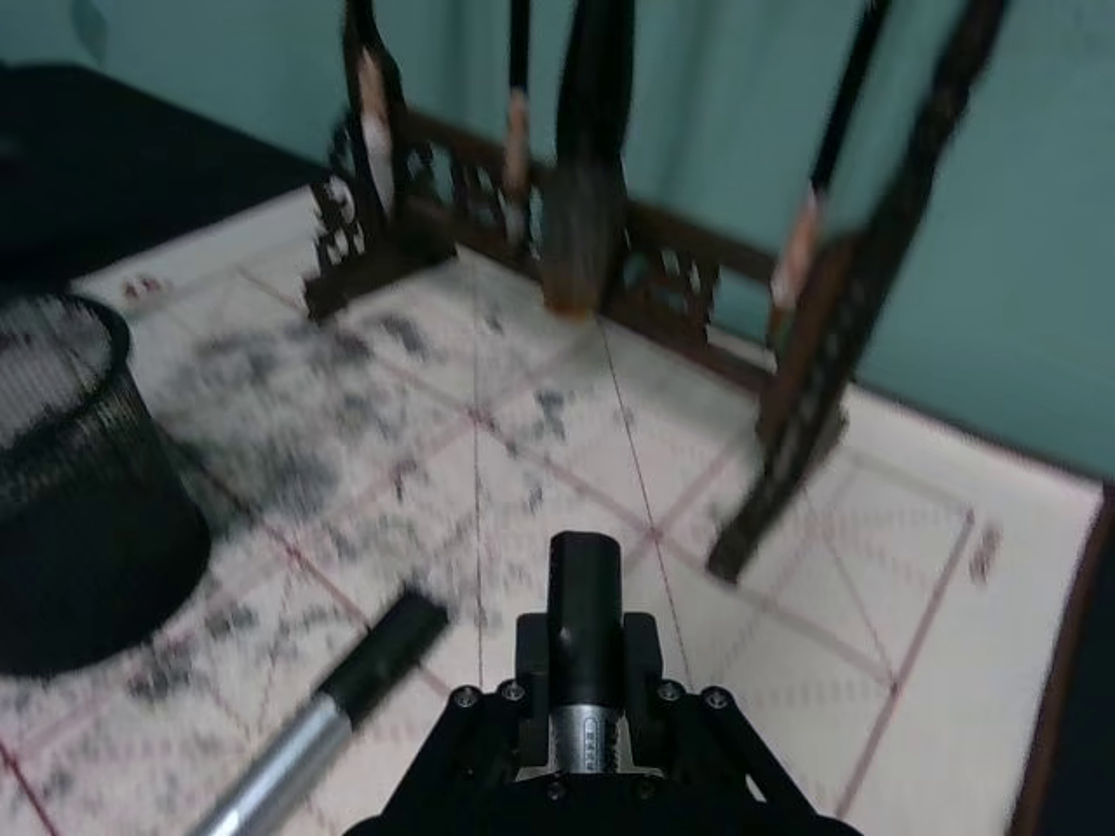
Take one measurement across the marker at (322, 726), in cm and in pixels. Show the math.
Real size ≈ 1.8 cm
Edge pixels: (299, 705), (345, 746)
Size in the image = √((345 - 299)² + (746 - 705)²) = 62 px
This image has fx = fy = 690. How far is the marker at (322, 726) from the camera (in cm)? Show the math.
Depth = focal length × real size / size in the image = 690 × 1.8 / 62 = 20.0 cm
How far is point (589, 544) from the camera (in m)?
0.17
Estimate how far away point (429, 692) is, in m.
0.22
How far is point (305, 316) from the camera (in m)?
0.37
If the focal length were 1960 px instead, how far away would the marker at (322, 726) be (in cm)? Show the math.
Depth = focal length × real size / size in the image = 1960 × 1.8 / 62 = 56.9 cm
